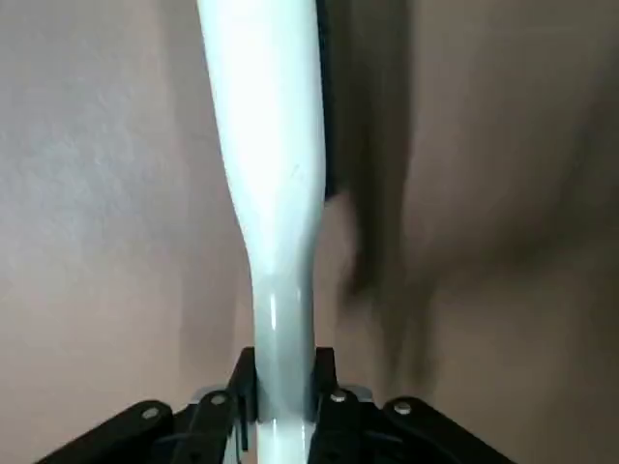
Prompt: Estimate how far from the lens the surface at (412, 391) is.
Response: I'd estimate 8.8 inches.

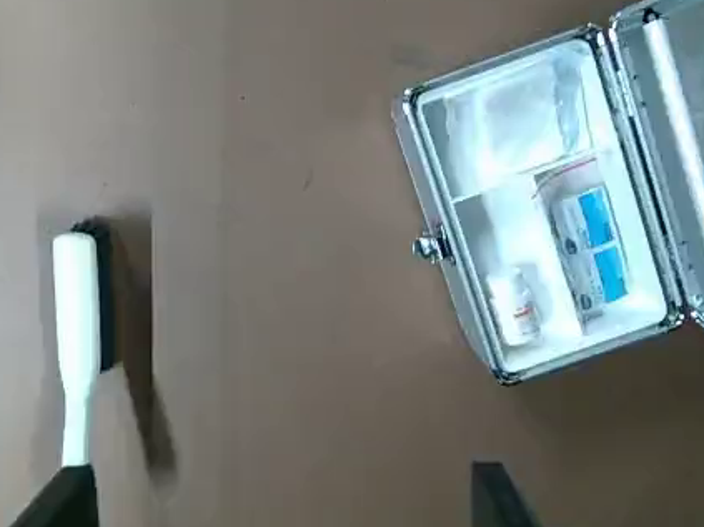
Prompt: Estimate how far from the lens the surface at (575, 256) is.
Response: I'd estimate 21.2 inches.

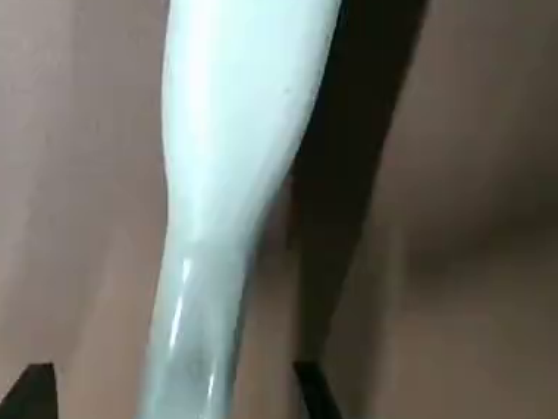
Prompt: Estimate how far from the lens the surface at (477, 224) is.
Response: I'd estimate 8.1 inches.

